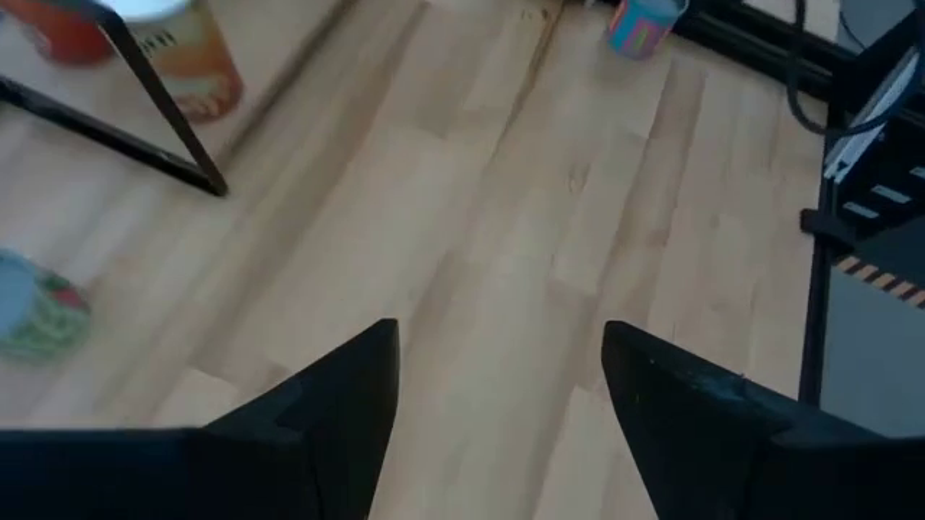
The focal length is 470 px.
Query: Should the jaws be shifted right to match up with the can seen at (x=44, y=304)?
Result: No.
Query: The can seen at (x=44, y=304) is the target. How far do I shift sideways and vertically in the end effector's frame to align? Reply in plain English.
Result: To line the gripper up with the can seen at (x=44, y=304) in its own frame, it should move 11.0 inches left and 2.7 inches down.
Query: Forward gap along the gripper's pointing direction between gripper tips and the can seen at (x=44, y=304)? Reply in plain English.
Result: The fingertips would come level with the can seen at (x=44, y=304) after a forward move of 6.7 inches.
